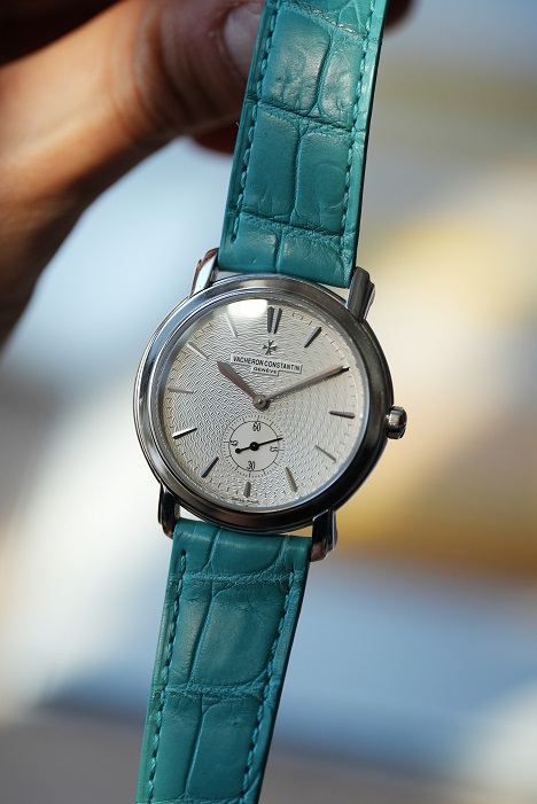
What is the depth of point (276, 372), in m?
0.31
